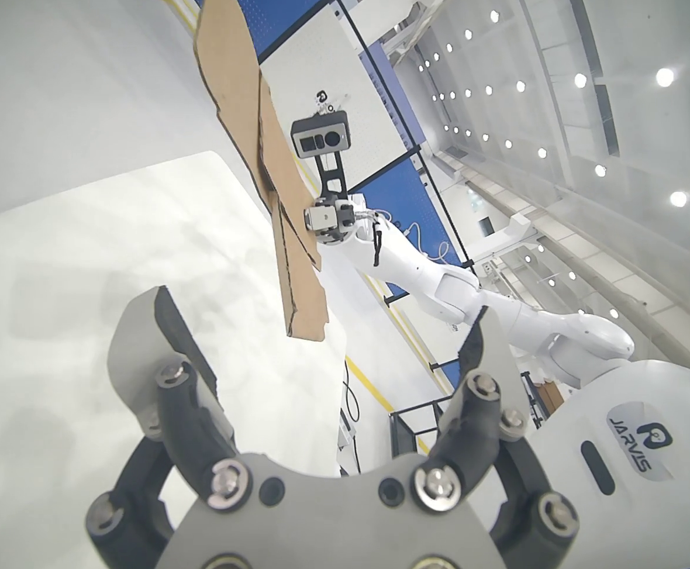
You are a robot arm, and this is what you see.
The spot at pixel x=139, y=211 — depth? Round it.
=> 37 centimetres.
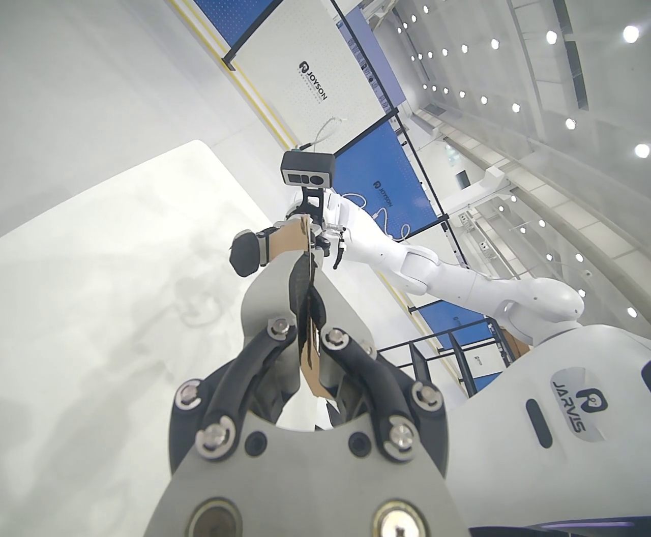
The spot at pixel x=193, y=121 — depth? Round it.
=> 158 centimetres.
